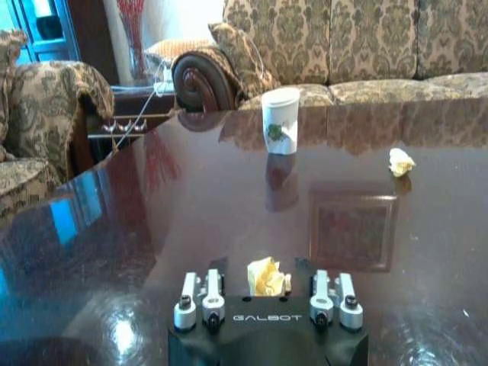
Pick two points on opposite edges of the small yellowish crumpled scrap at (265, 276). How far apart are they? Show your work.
Actual span ≈ 3.1 cm
Edges: (248, 276), (286, 276)
Apparent span = 286 − 248 = 38 px
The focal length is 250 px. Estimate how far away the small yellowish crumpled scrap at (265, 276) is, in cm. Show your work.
Depth = focal length × actual span / apparent span = 250 × 3.1 / 38 = 20.4 cm
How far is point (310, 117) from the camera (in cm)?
65.2
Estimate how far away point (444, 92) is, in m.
1.050
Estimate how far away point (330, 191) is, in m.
0.328
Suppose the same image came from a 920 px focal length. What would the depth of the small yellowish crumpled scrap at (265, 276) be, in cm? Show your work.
Depth = focal length × actual span / apparent span = 920 × 3.1 / 38 = 75.1 cm
